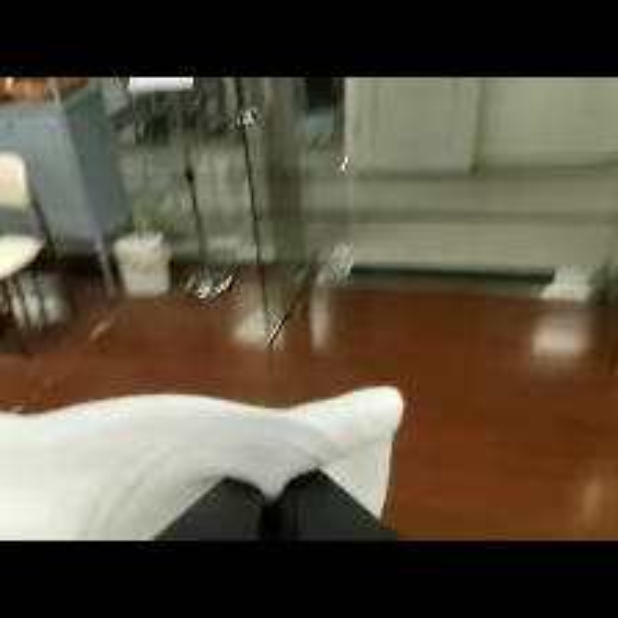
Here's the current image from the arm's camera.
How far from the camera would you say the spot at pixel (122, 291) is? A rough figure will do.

283 cm.

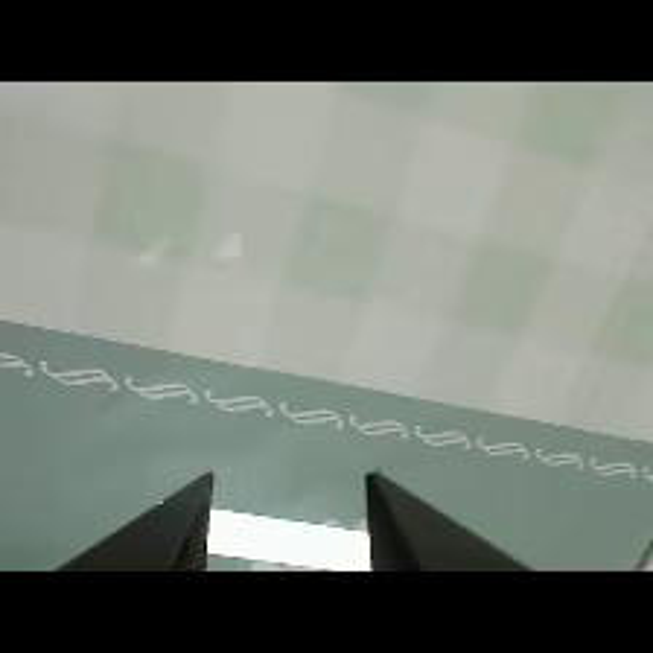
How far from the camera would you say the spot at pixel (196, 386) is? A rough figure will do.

31 cm.

